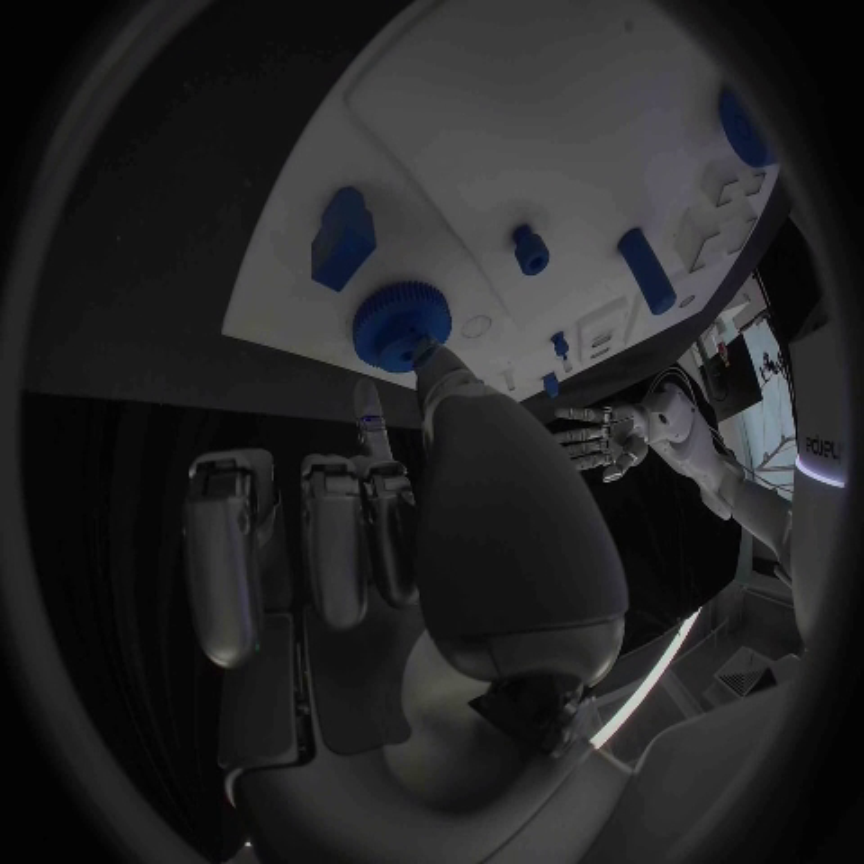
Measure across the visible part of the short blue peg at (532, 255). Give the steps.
True size ≈ 1.9 cm
Edges: (519, 225), (540, 273)
Size in the image = sqrt((540 - 519)^2 + (273 - 225)^2) = 52 px
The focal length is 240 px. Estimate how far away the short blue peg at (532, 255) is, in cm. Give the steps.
Depth = focal length * true size / size in the image = 240 * 1.9 / 52 = 8.8 cm
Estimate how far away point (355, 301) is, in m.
0.121
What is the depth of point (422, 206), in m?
0.082
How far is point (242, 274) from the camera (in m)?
0.082
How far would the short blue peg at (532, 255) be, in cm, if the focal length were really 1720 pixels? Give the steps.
Depth = focal length * true size / size in the image = 1720 * 1.9 / 52 = 62.8 cm
